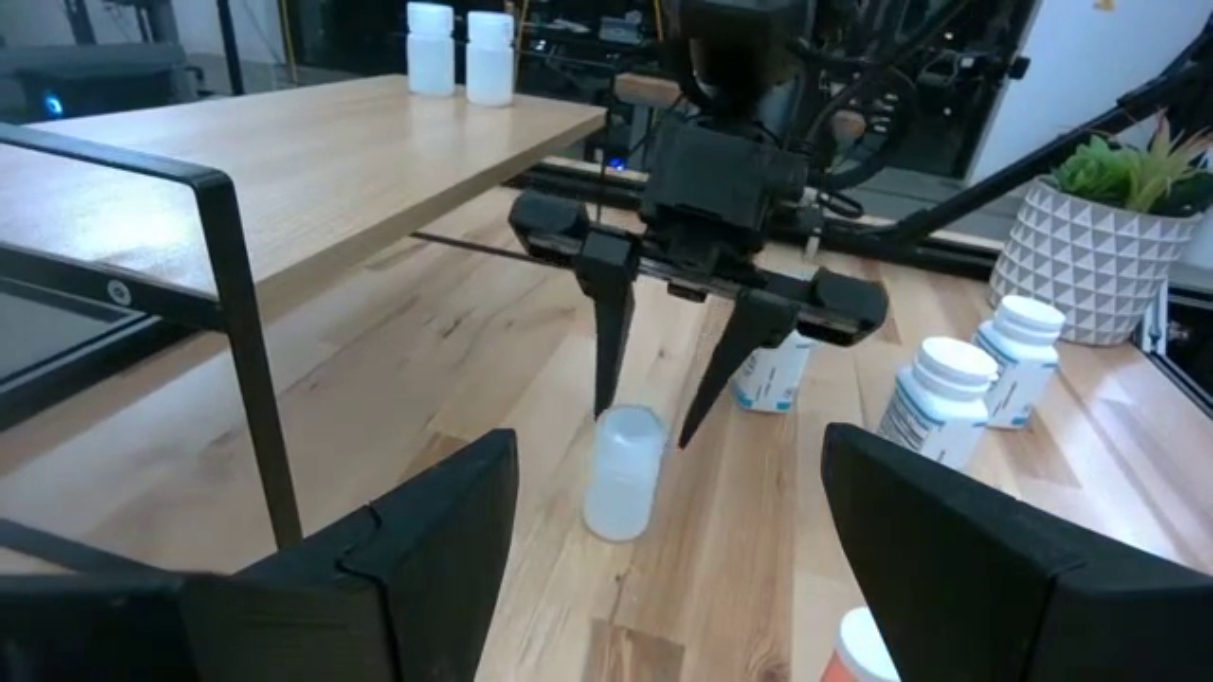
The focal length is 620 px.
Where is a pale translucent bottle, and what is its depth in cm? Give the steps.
Pixel: (626, 474)
Endpoints: (607, 540), (639, 404)
Span in the image = sqrt((639 - 607)^2 + (540 - 404)^2) = 140 px
True span ≈ 6.9 cm
Distance from the camera = focal length * true span / span in the image = 620 * 6.9 / 140 = 30.6 cm
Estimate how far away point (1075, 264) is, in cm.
54.7
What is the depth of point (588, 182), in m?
0.80
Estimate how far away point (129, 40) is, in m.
3.32
